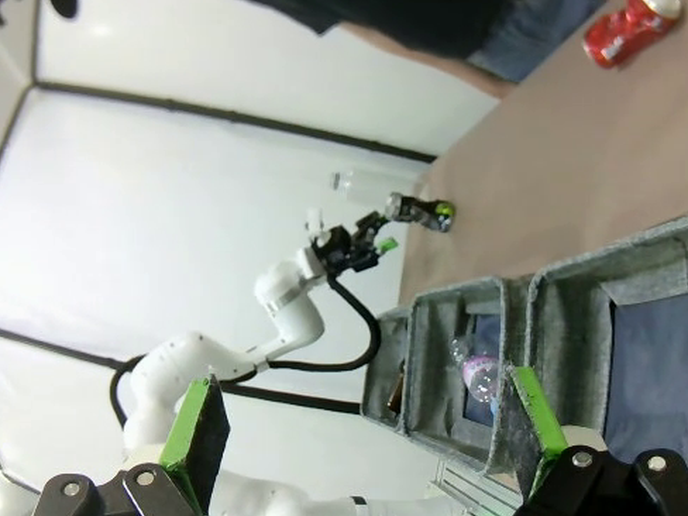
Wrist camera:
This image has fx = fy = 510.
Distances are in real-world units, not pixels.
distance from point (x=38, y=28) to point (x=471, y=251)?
I get 1640 millimeters.
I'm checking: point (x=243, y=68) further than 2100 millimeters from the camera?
no
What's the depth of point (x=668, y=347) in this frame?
Roughly 372 millimeters.
